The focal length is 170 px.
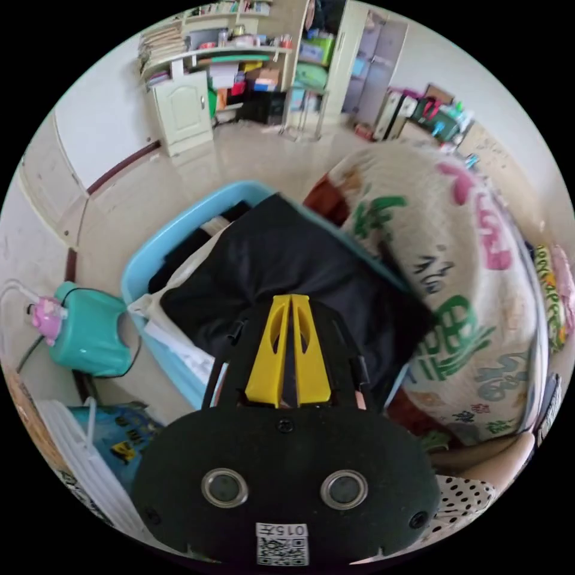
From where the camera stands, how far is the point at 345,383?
65mm

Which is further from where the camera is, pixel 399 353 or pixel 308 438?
pixel 399 353

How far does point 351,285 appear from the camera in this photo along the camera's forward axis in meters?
0.287

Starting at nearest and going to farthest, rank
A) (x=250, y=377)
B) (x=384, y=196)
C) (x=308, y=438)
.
(x=308, y=438)
(x=250, y=377)
(x=384, y=196)

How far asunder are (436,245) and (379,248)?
122 millimetres

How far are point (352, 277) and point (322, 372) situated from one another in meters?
0.248

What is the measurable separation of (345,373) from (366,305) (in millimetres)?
244

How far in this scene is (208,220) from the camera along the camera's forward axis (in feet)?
1.450

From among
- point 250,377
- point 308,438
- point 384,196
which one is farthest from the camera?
point 384,196

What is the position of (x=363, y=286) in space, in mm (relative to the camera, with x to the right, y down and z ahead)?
(131, -16, 289)

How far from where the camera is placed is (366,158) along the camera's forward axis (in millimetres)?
248

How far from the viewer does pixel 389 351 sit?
10.94 inches

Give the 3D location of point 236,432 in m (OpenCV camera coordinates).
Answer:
(-0.018, 0.045, 0.043)

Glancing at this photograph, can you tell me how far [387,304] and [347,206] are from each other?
250 mm

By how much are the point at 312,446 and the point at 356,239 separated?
0.373 m

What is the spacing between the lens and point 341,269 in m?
0.289

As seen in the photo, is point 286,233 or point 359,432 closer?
point 359,432

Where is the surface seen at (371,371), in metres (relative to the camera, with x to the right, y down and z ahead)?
(0.150, 0.142, 0.274)

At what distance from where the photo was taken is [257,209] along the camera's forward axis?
0.980 feet

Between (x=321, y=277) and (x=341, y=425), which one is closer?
(x=341, y=425)

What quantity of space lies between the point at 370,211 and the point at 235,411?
34.8cm

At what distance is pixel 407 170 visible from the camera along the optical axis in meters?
0.192

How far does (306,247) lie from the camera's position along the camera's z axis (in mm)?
289
